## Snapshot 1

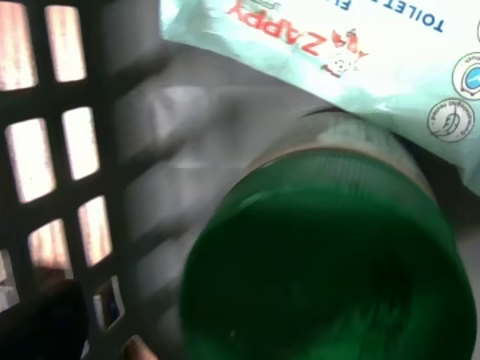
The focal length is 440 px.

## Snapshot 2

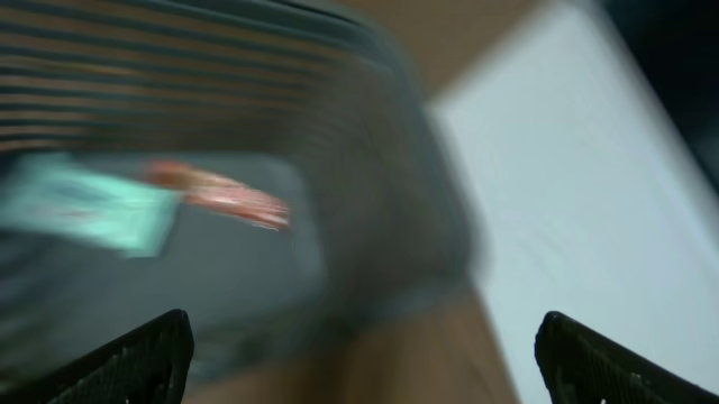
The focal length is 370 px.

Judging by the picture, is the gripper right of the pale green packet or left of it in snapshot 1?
left
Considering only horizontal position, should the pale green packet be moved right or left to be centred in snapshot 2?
right
